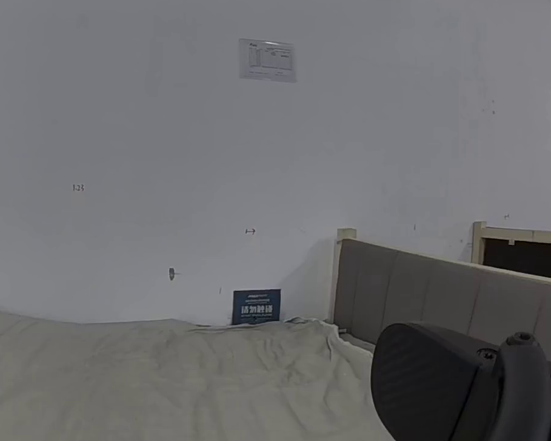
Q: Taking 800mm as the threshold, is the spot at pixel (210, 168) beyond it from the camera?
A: Yes
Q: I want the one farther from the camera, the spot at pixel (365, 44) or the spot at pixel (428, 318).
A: The spot at pixel (365, 44)
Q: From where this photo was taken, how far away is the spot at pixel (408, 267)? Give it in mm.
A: 859mm
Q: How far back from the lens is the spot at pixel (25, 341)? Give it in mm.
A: 756mm
